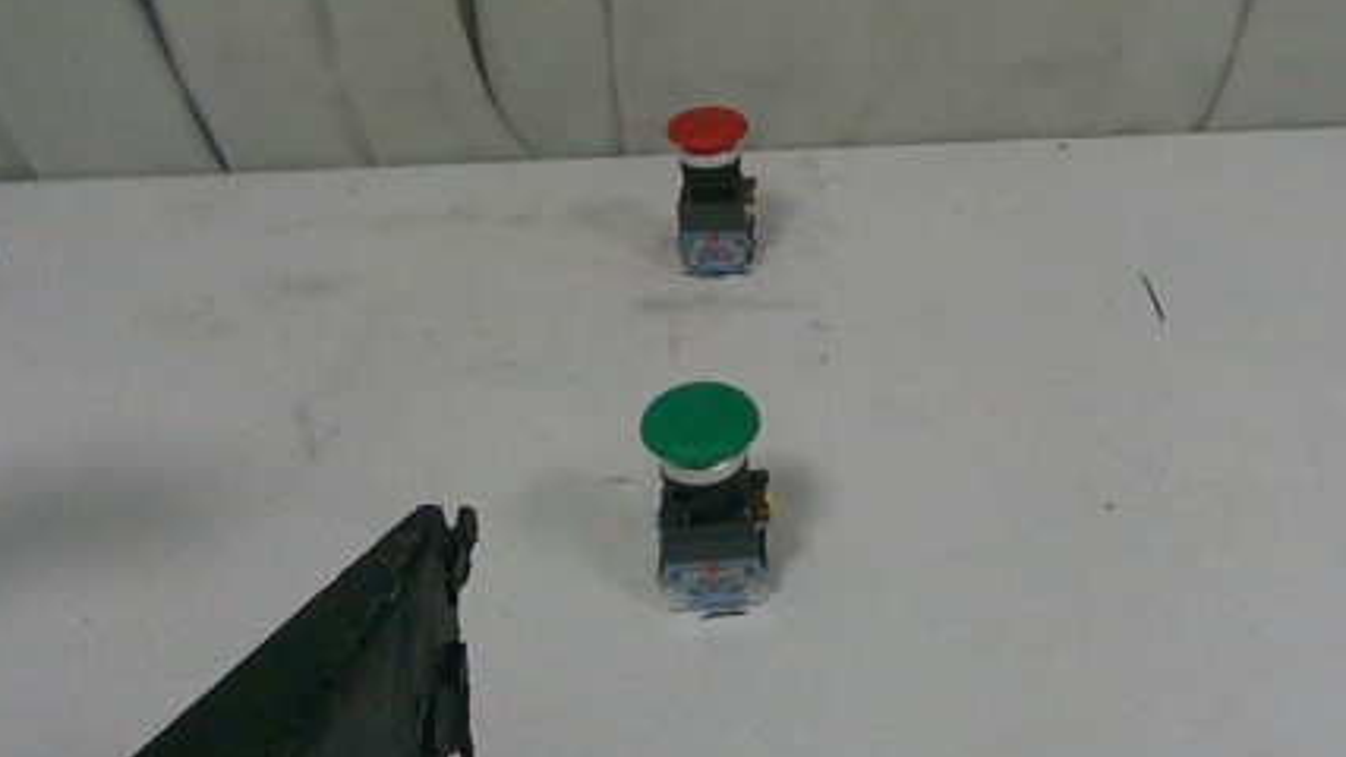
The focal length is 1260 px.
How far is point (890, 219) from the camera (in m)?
0.65
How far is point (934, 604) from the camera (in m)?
0.43
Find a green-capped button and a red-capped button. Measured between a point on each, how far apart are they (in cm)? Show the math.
Green-capped button: pixel (698, 427), depth ≈ 40.1 cm
Red-capped button: pixel (704, 134), depth ≈ 58.3 cm
Gap across the image ≈ 10.8 cm
Depth gap = 58.3 - 40.1 = 18.2 cm
Total distance = sqrt(gap across the image^2 + depth gap^2) = sqrt(10.8^2 + 18.2^2) = 21.2 cm
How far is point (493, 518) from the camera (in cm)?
47.4
